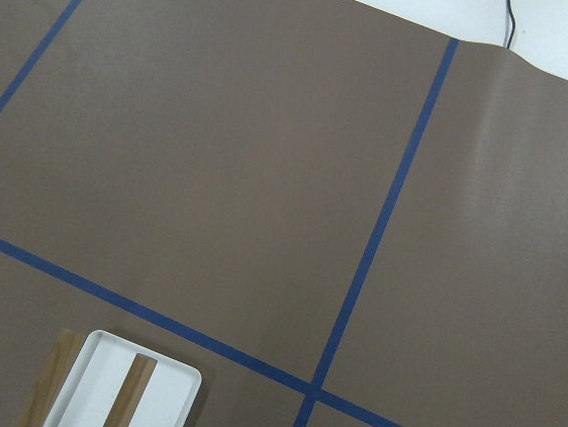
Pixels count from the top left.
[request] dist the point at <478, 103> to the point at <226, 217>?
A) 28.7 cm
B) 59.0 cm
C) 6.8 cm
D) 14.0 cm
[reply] A)
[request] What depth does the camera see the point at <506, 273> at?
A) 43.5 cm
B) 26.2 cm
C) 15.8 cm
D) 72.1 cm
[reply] A)
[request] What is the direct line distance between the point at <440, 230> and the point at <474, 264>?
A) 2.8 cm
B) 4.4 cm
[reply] B)
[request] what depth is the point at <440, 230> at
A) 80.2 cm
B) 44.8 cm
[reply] B)
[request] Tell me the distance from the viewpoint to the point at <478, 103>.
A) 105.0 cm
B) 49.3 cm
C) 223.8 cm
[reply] B)
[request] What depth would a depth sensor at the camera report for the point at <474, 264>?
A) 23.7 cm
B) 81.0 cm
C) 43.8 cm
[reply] C)
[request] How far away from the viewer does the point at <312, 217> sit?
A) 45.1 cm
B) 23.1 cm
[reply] A)
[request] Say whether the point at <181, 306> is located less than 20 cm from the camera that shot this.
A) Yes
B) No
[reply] B)
